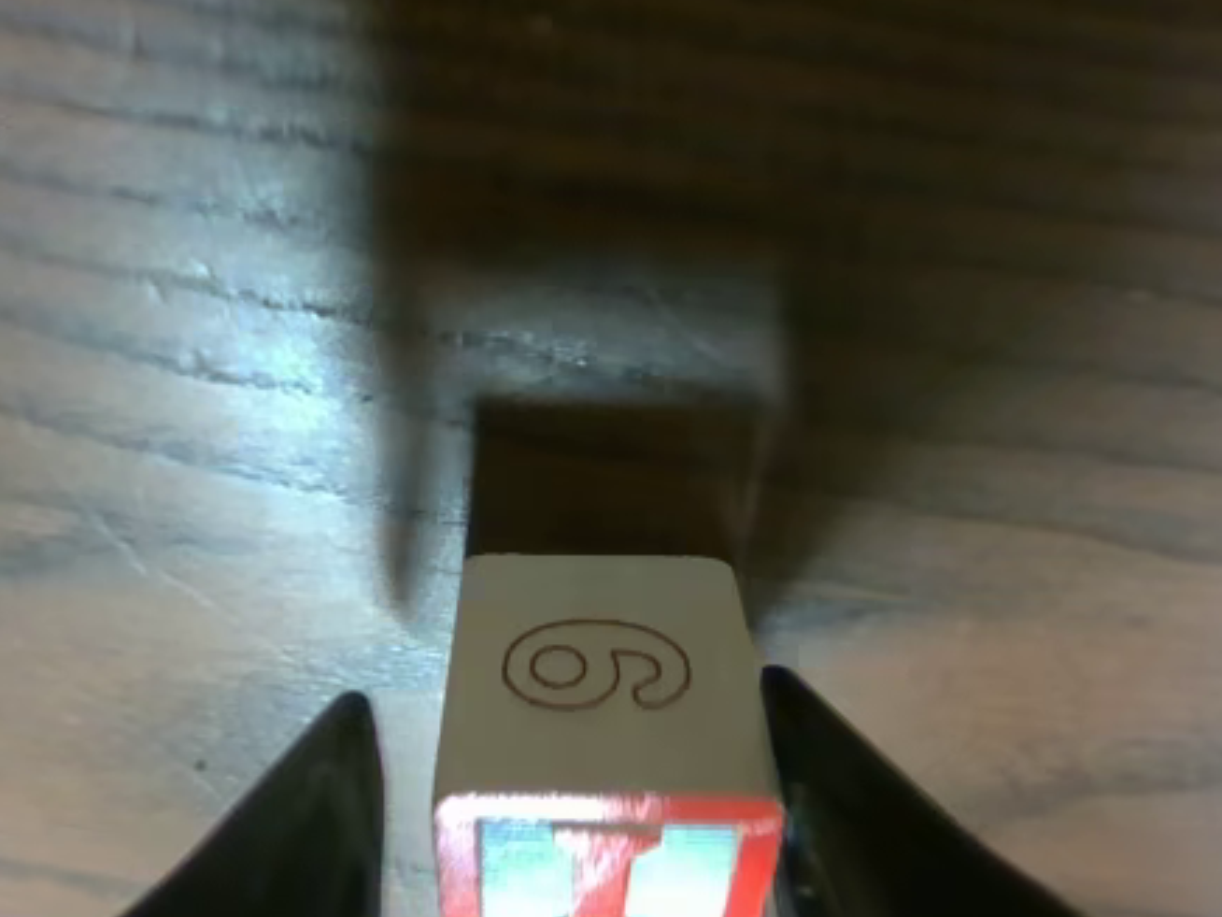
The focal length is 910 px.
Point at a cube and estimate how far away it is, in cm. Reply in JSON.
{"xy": [603, 778], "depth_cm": 7.5}
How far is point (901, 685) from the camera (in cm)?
11.0
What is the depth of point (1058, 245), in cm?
8.1
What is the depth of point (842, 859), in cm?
6.5
